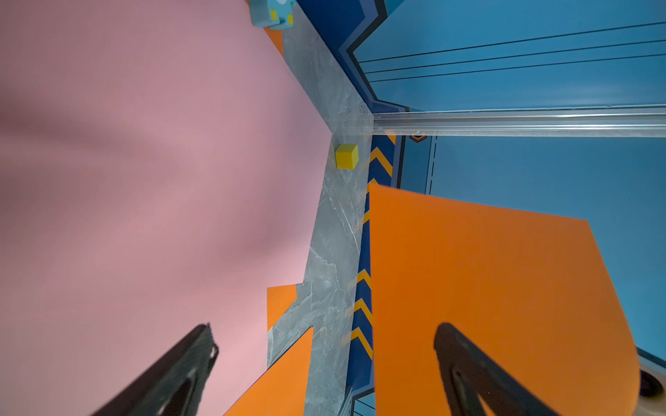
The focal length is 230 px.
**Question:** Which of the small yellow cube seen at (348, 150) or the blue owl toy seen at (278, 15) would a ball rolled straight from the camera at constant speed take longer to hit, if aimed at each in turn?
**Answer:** the small yellow cube

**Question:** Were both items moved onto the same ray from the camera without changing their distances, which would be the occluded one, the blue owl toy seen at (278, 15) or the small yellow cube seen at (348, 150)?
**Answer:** the small yellow cube

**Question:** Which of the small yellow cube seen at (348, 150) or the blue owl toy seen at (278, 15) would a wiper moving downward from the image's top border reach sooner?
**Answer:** the blue owl toy

